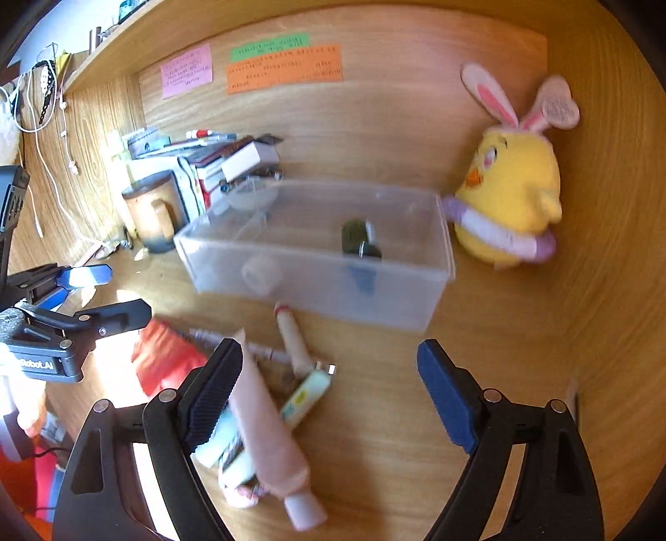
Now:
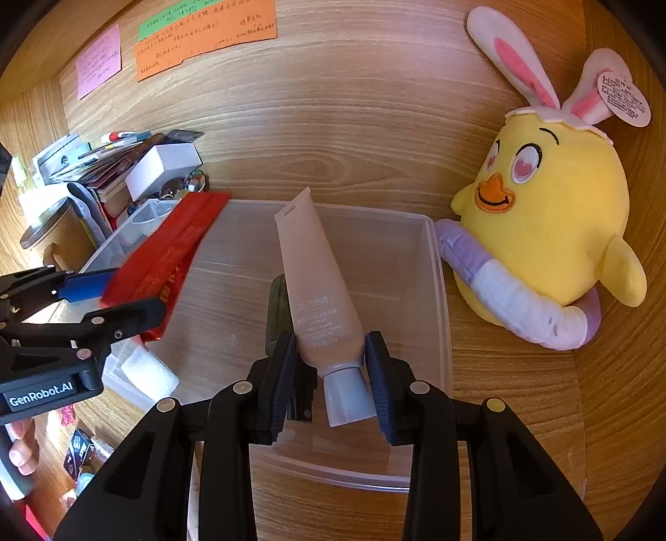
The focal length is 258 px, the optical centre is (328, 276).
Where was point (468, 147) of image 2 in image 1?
[464, 158]
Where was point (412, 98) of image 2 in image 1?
[427, 126]
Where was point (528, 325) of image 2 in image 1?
[494, 240]
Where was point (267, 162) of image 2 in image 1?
[330, 165]
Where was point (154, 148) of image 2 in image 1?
[252, 144]
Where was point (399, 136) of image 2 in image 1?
[419, 151]
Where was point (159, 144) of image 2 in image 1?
[255, 142]
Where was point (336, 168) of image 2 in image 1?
[378, 172]
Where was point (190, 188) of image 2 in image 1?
[276, 176]
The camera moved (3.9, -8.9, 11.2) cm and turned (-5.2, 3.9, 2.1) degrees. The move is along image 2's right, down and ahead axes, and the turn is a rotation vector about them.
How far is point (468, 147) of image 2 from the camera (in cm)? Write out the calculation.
Same point in image 1: (464, 158)
Lens distortion: too large to triangulate
Estimated depth ≈ 20.7 cm
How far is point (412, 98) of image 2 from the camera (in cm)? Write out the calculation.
Same point in image 1: (427, 126)
Lens distortion: too large to triangulate
Estimated depth ≈ 18.9 cm
